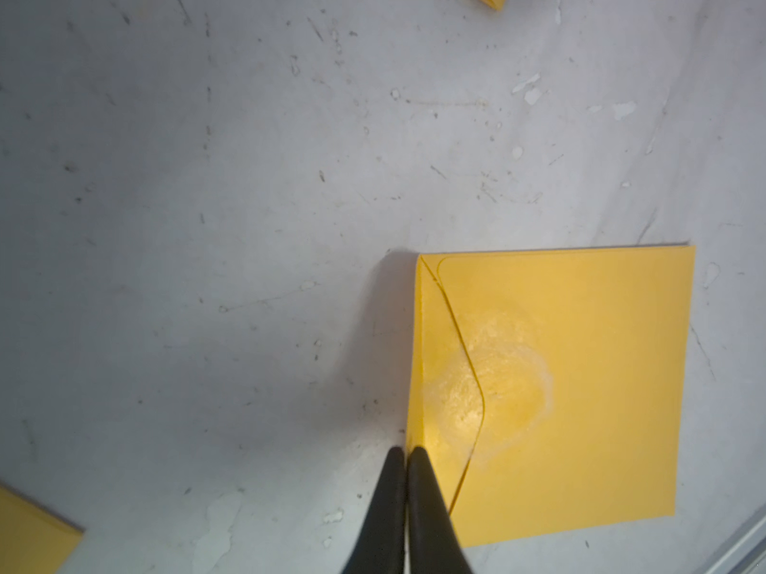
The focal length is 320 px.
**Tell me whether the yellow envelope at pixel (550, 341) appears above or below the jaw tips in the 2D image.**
Above.

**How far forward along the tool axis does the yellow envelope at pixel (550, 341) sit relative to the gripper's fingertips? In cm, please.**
~3.8 cm.

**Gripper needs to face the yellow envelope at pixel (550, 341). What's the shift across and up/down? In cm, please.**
Right by 5.3 cm; up by 1.4 cm.

